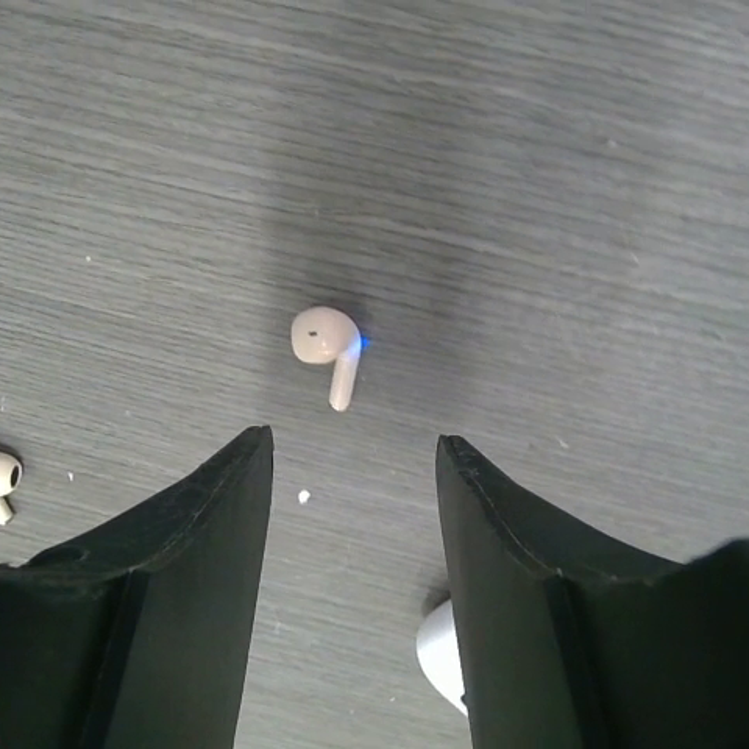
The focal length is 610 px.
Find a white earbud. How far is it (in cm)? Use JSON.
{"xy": [323, 334], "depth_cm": 15.9}
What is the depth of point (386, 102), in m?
0.14
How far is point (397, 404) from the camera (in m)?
0.18
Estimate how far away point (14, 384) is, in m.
0.19
